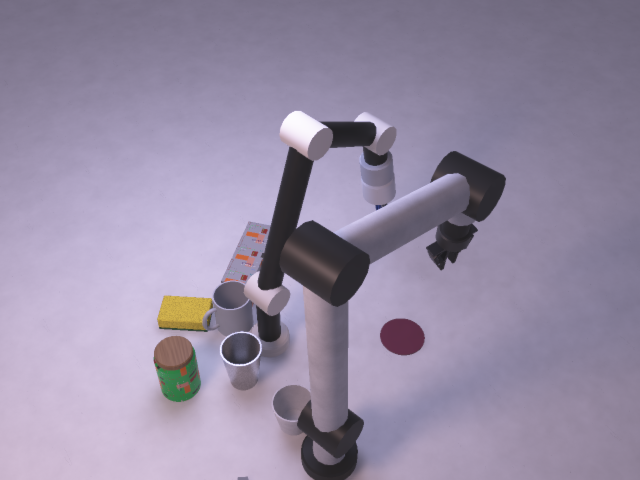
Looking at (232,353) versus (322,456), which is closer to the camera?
(322,456)

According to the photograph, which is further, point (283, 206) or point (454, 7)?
point (454, 7)

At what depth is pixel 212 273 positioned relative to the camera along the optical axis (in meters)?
1.77

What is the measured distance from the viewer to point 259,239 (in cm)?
175.0

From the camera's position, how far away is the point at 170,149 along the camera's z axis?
6.904ft

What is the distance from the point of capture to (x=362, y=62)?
8.008 ft

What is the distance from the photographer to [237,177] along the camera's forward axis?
6.630ft

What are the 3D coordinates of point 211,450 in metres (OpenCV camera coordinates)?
(-0.217, 0.421, 1.441)

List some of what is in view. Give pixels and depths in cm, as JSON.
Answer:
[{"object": "coaster", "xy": [402, 336], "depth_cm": 163.8}, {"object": "sponge", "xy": [184, 313], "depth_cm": 163.9}]

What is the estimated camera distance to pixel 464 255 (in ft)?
5.98

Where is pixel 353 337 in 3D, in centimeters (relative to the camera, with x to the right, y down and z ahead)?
(7.6, 22.2, 163.9)

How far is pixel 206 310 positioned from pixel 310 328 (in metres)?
0.63

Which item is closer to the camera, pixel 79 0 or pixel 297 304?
pixel 297 304

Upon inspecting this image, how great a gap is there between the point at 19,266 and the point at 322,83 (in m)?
1.10

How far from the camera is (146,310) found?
168.7 cm

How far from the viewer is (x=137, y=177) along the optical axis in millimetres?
2016

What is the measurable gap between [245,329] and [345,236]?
705mm

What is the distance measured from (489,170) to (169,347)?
73.0 centimetres
